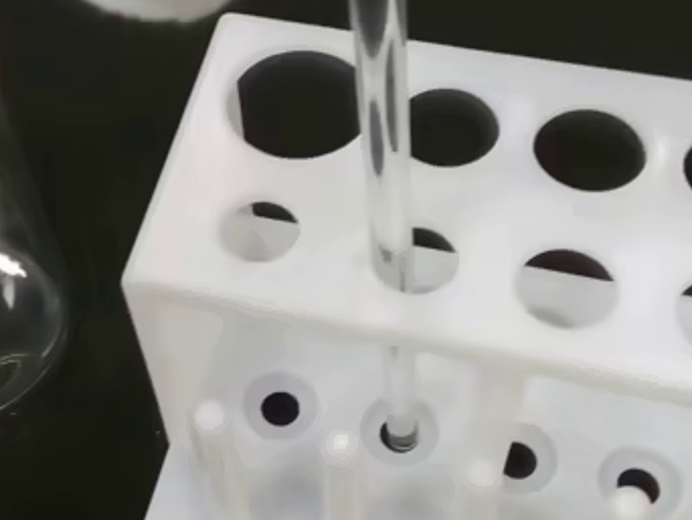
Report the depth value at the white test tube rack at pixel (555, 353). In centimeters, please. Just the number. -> 22.3
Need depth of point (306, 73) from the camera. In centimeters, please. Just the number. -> 36.9
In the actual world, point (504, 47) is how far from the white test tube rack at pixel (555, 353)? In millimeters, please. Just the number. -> 170
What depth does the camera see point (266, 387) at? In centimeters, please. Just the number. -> 31.3
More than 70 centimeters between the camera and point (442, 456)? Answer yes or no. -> No
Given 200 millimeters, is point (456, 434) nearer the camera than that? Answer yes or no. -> No
